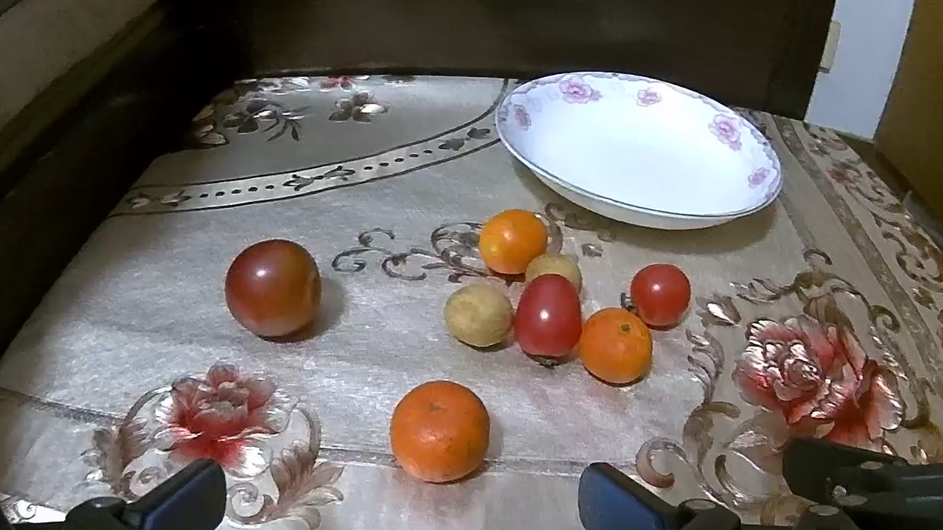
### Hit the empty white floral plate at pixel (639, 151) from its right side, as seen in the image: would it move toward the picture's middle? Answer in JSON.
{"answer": "yes"}

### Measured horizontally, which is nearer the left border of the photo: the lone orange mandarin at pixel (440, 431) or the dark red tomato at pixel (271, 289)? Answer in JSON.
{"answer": "the dark red tomato"}

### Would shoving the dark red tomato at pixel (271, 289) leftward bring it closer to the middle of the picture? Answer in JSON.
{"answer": "no"}

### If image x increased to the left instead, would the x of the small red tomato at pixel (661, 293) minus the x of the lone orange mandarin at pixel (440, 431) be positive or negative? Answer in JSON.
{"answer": "negative"}

